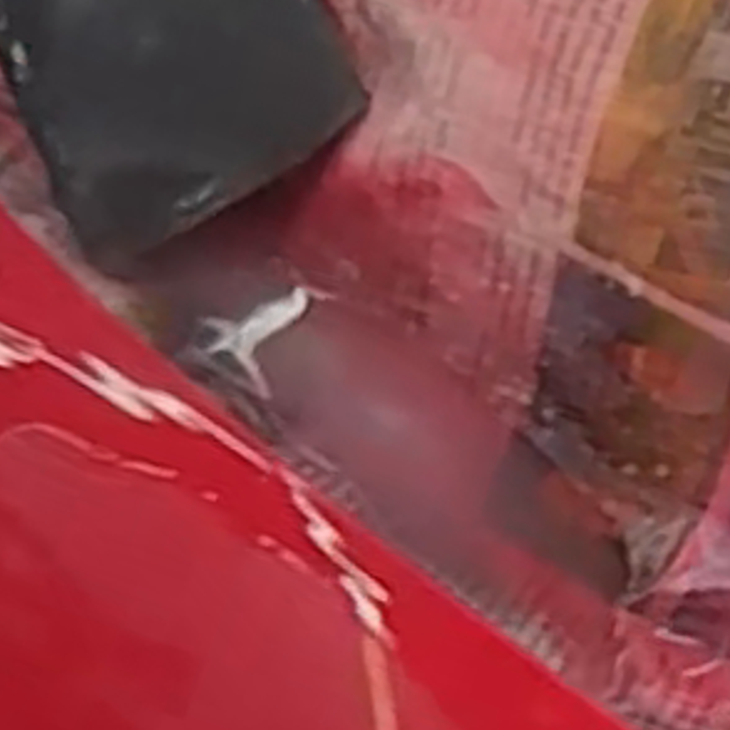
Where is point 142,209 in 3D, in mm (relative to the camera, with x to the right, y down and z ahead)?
(-47, -33, 348)

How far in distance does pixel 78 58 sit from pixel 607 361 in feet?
0.453

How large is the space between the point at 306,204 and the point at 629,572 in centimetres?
10.1

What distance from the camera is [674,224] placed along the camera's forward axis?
0.287 meters

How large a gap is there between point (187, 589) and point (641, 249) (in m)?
0.102

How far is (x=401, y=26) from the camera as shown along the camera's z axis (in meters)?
0.312

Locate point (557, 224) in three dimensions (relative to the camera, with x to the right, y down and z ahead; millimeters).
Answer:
(36, -26, 304)

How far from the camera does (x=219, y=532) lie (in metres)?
0.296

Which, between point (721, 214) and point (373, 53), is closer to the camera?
point (721, 214)

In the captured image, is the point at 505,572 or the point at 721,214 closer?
the point at 721,214

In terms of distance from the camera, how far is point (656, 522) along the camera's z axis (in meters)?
0.314

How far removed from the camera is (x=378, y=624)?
28.8 cm

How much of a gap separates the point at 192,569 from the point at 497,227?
87 millimetres

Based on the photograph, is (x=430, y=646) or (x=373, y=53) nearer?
(x=430, y=646)

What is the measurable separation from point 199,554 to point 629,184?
0.335 ft

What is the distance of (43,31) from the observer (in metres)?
0.365

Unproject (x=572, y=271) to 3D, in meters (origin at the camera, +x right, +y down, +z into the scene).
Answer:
(0.040, -0.018, 0.309)

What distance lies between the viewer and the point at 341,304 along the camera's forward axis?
0.342 metres

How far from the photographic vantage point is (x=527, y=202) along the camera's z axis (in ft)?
1.002

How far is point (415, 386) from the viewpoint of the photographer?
0.335 metres

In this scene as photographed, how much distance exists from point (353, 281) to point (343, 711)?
9.8 cm
